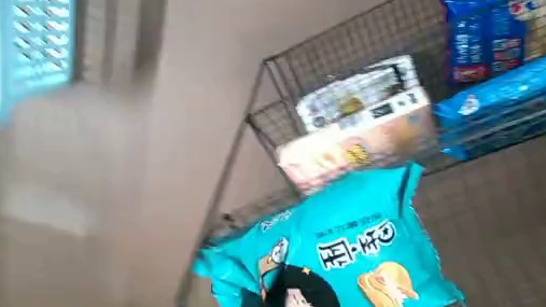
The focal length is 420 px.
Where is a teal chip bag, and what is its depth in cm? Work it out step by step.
Position in the image: (351, 254)
Edges: (256, 285), (425, 230)
Apparent size = √((425 - 256)² + (285 - 230)²) = 178 px
Physical size ≈ 6.4 cm
Depth = focal length · physical size / apparent size = 420 · 6.4 / 178 = 15.1 cm
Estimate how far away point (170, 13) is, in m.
0.597
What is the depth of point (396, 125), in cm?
39.8
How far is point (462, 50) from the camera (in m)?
0.506
